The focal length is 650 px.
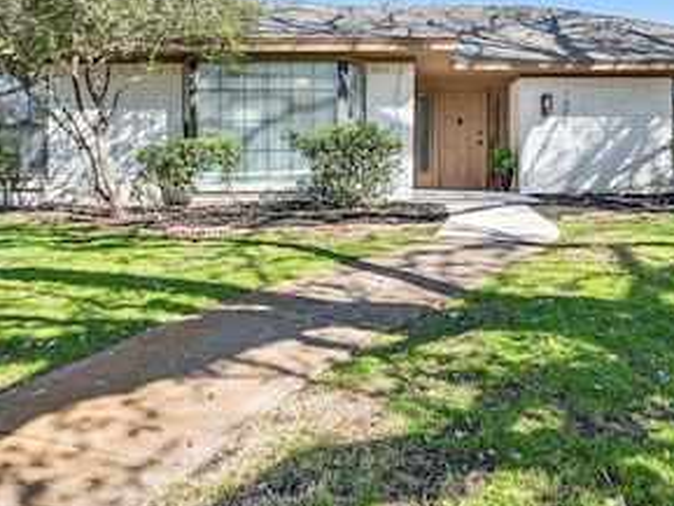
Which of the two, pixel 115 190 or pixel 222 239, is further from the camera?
pixel 115 190

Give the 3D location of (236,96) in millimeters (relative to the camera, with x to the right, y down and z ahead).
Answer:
(-1750, -2845, 11645)

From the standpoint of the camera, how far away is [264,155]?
1178cm

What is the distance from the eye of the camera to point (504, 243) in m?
7.54

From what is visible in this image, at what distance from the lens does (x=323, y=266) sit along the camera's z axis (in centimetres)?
656

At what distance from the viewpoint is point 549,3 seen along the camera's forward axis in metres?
16.0

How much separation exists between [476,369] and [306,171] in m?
8.39

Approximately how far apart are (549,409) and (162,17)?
791cm

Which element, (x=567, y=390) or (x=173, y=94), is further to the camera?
(x=173, y=94)

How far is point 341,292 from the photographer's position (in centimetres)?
558

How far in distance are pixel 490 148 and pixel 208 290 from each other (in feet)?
34.0

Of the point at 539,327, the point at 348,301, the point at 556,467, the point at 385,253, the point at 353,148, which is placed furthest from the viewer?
the point at 353,148

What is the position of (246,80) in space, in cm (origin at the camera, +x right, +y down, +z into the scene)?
(-159, -313, 1158)

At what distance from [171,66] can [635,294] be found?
30.5ft

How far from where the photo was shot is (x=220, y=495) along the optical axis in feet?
8.92

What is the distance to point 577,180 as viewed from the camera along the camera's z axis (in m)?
12.7

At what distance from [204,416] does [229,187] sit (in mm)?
8631

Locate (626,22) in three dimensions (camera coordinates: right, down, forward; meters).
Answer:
(7.21, -5.73, 14.90)

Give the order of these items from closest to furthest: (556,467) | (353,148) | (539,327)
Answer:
(556,467) → (539,327) → (353,148)

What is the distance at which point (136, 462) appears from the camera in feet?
9.83

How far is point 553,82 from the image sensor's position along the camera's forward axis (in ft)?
40.9

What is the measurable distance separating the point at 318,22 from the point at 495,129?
4744 mm

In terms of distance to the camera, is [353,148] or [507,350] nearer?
[507,350]
